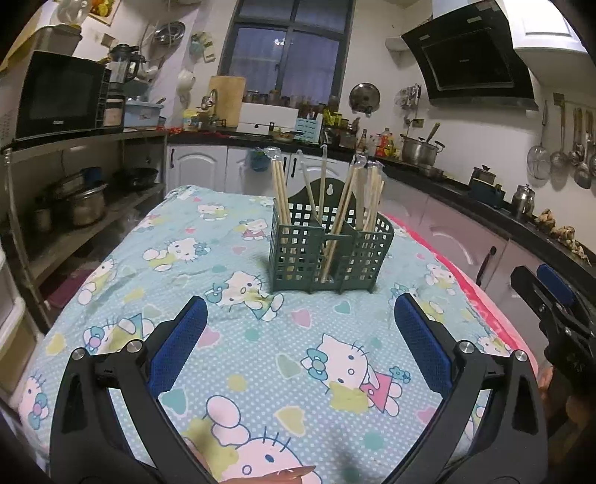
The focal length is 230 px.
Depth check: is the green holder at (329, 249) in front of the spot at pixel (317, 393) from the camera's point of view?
No
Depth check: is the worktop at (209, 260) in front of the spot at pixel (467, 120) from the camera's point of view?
Yes
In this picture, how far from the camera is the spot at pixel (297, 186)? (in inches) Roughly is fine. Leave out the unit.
60
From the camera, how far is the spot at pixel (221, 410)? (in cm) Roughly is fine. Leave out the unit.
15
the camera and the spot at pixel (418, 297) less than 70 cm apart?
Yes
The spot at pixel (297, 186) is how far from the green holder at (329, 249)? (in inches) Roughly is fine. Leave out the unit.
49
